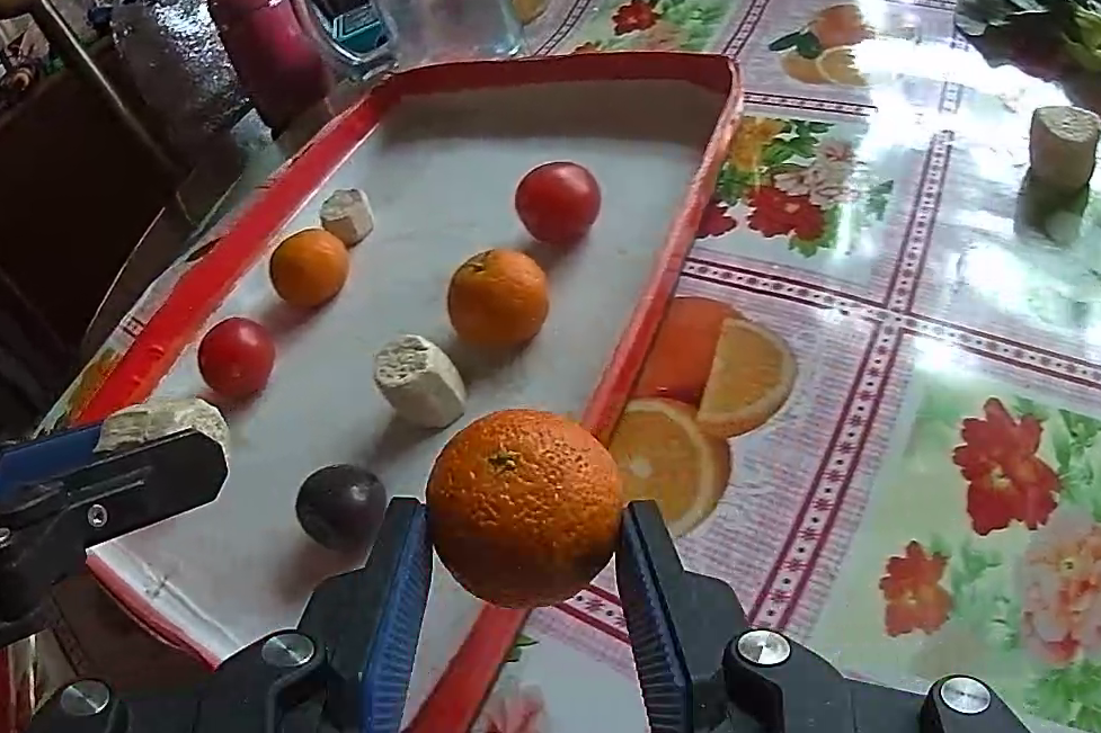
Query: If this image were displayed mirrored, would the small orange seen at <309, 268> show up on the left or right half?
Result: right
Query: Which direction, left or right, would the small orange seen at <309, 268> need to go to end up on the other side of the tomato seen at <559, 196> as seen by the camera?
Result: right
